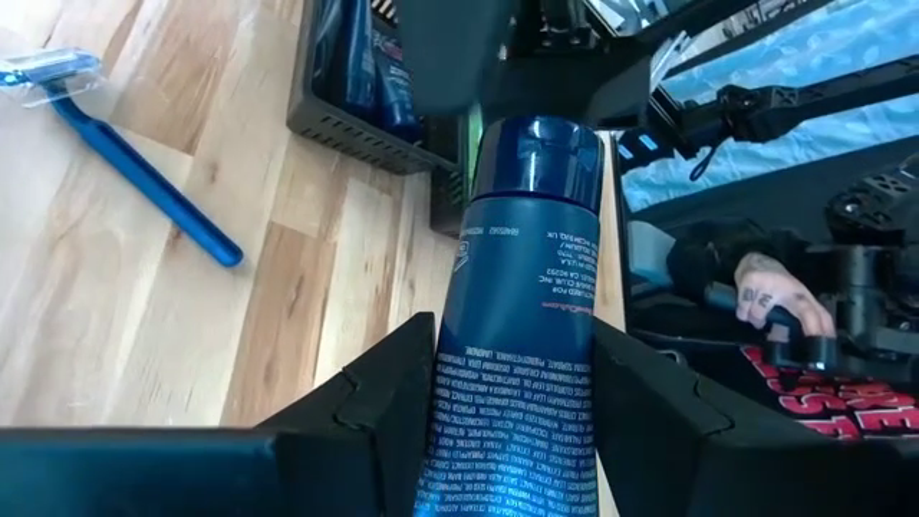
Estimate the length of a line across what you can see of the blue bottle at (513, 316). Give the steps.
Physical size ≈ 2.9 cm
Endpoints: (444, 316), (591, 318)
Apparent size = √((591 − 444)² + (318 − 316)²) = 147 px
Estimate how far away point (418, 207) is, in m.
0.34
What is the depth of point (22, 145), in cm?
19.2
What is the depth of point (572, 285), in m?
0.09
